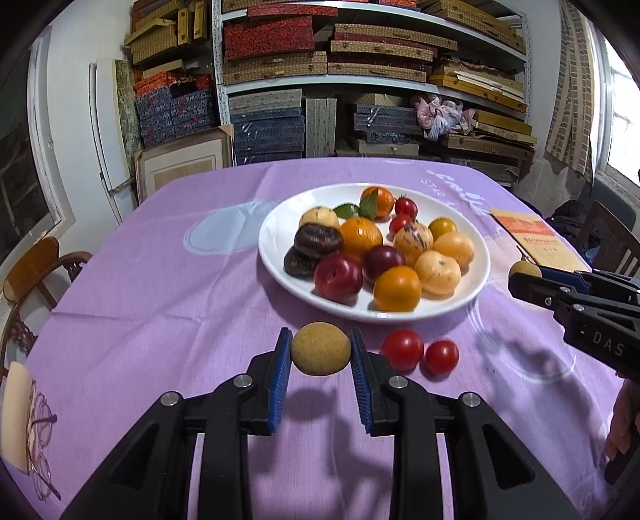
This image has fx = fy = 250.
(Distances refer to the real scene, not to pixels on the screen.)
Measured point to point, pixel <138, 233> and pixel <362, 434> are 47.0 cm apart.
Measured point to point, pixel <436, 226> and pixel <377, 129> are 114.6 cm apart.
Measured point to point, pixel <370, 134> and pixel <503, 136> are 82.3 cm apart.
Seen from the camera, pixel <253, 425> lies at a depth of 6.1 cm.
